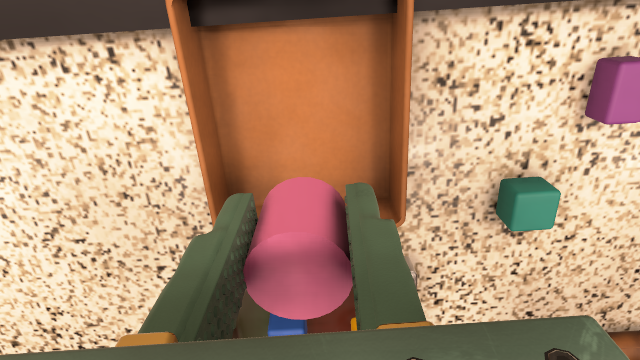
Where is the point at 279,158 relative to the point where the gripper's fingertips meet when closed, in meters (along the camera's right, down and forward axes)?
(-0.029, -0.031, 0.190)

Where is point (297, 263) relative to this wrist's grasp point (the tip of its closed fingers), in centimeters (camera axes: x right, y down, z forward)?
(0.0, 1.5, -3.1)

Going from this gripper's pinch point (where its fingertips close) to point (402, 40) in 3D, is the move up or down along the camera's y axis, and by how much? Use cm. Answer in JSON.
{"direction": "up", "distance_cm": 10.9}

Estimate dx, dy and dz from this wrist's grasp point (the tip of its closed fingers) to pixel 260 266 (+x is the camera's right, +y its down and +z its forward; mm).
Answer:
(-12, 16, -30)

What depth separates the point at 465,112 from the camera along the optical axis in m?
0.33

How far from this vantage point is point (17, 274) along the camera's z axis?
0.40 m

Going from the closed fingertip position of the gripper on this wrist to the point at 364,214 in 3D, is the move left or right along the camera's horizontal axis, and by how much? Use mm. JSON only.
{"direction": "right", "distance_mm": 22}

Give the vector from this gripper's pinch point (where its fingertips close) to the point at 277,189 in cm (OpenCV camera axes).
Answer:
(-0.9, -0.8, -0.3)

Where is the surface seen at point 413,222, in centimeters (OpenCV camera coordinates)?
(9.3, 4.2, 37.9)

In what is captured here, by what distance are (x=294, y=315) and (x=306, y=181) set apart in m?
0.05

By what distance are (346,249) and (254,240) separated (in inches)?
1.19

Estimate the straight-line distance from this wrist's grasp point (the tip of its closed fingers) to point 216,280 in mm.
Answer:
57

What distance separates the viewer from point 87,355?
64 millimetres

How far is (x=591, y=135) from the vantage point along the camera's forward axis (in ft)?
1.12

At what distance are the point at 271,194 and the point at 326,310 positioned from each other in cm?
4.9

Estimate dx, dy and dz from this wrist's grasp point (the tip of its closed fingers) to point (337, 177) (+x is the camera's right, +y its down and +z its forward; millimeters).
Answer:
(23, -14, 199)

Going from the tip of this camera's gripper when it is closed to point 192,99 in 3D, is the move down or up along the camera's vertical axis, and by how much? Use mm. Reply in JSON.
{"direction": "up", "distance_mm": 69}

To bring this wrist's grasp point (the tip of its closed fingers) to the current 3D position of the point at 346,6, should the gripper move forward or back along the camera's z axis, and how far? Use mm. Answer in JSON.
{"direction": "forward", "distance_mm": 120}

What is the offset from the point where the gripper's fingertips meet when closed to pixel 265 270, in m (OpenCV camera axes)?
(-0.010, 0.017, -0.030)

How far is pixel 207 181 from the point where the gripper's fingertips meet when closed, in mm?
165
